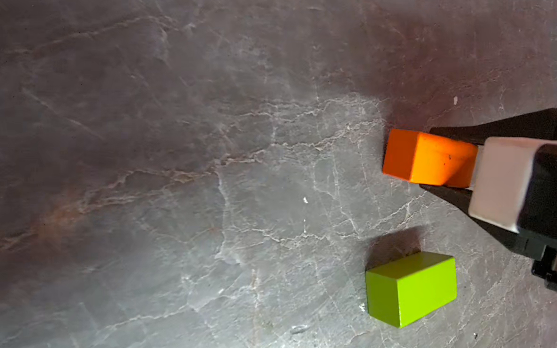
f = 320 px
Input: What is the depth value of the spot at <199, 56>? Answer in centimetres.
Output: Approximately 16.6 cm
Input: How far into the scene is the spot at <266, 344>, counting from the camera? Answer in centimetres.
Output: Approximately 17.1 cm
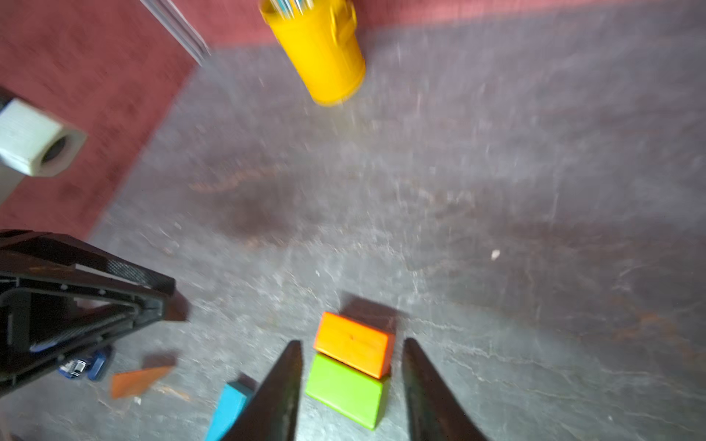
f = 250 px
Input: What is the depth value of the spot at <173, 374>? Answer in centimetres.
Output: Approximately 28.9 cm
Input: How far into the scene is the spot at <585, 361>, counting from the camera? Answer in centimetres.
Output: Approximately 17.1 cm
